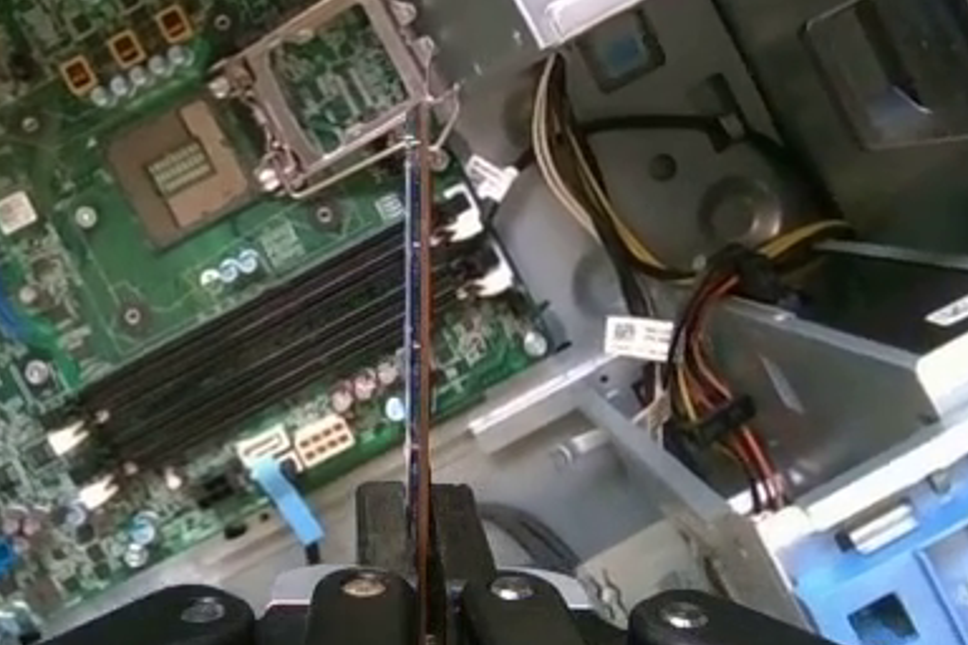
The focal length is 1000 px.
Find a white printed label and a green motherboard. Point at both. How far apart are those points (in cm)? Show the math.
White printed label: at (628, 336), depth ≈ 32.3 cm
Green motherboard: at (89, 321), depth ≈ 34.7 cm
Difference across the image ≈ 18.1 cm
Depth difference = 34.7 - 32.3 = 2.4 cm
Total distance = √(difference across the image² + depth difference²) = √(18.1² + 2.4²) = 18.3 cm
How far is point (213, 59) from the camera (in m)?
0.34
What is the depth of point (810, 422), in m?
0.28
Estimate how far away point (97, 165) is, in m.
0.34
